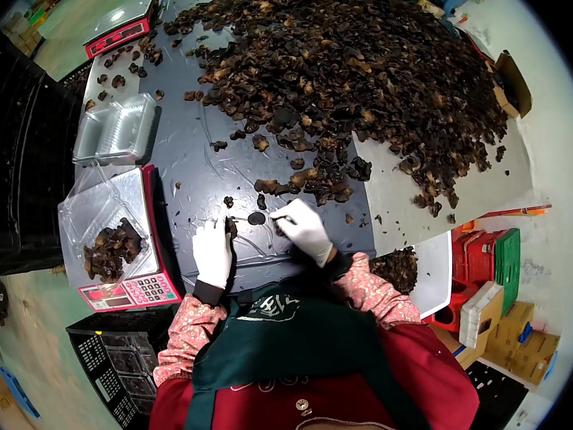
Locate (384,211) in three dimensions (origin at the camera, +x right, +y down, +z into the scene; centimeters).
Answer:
(26.1, -1.1, 54.3)

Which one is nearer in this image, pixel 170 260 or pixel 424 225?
pixel 170 260

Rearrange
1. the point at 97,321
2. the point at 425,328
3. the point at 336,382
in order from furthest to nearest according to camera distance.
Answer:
the point at 97,321 > the point at 425,328 > the point at 336,382

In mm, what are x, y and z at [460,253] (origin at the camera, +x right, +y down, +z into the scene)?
(1374, 276, 1297)

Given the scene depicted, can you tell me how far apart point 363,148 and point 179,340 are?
616 mm

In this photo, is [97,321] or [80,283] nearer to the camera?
[80,283]

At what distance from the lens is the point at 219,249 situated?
40.6cm

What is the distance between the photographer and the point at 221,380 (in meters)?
0.186

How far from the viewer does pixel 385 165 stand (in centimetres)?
55.4

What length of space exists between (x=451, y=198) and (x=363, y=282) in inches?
19.24

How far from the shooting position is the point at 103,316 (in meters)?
0.563

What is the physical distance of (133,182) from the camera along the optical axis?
36.1 cm

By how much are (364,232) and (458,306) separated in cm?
123.2

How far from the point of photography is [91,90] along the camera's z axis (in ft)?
1.392

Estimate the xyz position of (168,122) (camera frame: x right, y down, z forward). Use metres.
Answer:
(-0.302, -0.249, 0.479)

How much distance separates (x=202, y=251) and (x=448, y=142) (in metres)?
0.838

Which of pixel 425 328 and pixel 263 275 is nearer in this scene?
pixel 425 328

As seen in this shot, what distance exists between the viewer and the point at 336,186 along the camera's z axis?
506 mm

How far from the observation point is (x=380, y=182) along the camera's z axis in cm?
54.8

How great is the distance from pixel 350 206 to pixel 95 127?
2.433 feet

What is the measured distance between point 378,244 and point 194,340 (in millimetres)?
482

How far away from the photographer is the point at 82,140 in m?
0.390

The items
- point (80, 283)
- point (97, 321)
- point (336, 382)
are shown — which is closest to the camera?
point (336, 382)
